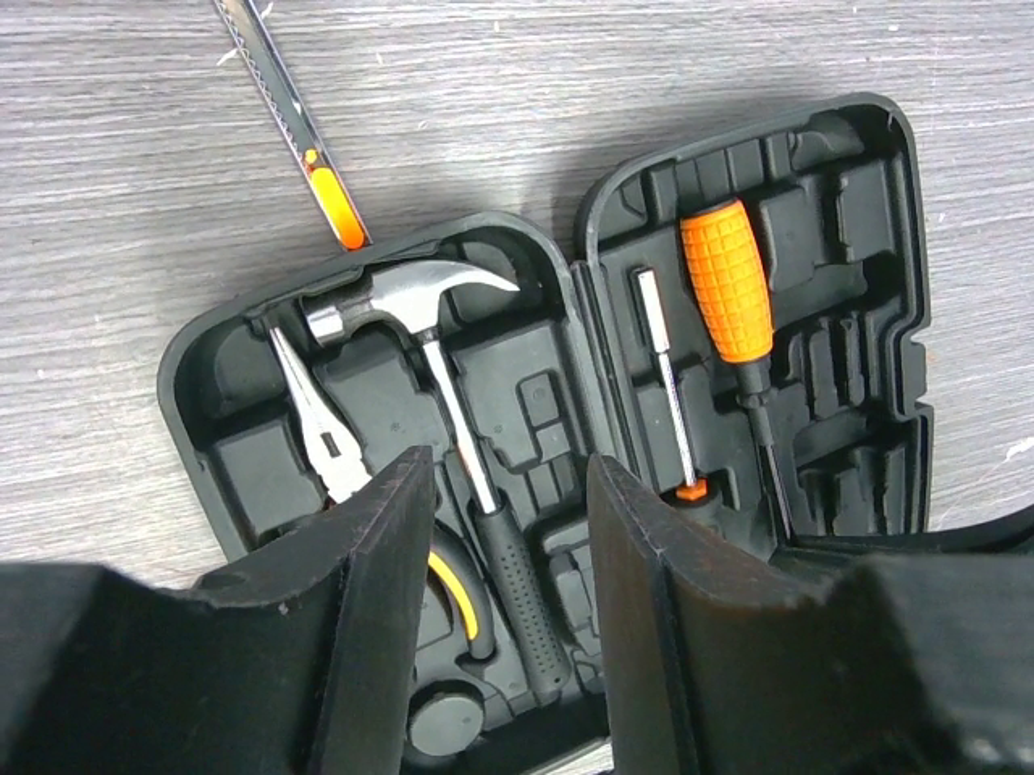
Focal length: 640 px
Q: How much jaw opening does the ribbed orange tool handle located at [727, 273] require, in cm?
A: ~2.7 cm
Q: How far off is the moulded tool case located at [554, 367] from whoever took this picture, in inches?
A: ~9.4 in
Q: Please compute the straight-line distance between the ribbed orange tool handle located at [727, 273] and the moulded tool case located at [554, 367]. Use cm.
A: ~7.6 cm
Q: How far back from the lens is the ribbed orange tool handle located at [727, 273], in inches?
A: ~9.6 in
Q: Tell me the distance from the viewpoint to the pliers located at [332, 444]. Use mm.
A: ~230 mm
